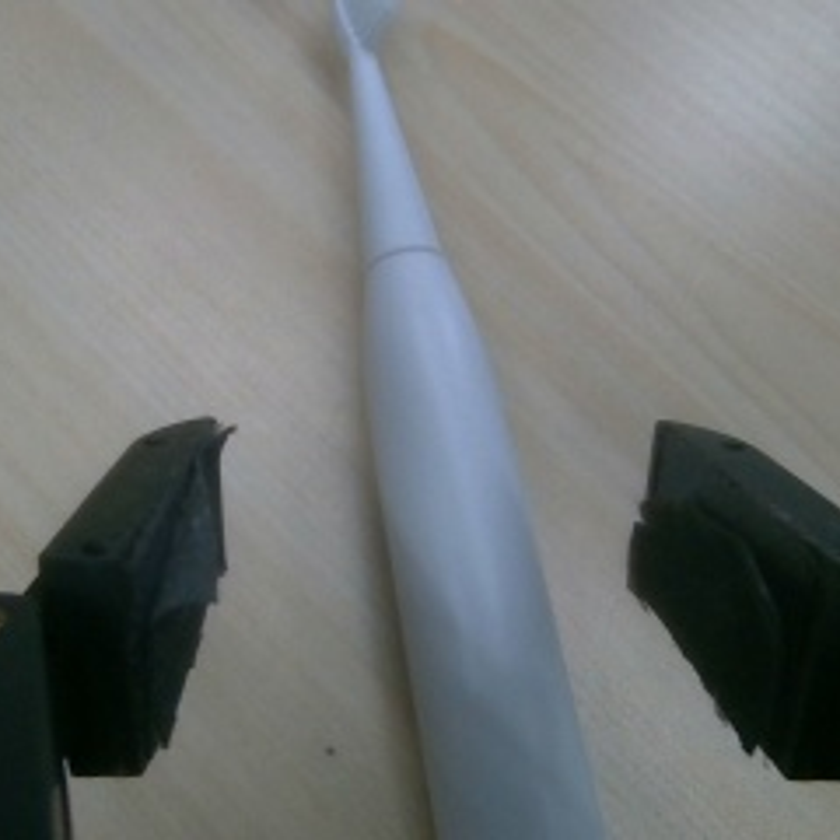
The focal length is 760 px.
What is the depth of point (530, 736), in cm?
11.9
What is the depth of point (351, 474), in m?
0.149
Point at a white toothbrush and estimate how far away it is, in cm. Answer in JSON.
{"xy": [509, 782], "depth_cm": 11.7}
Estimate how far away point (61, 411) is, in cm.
14.6
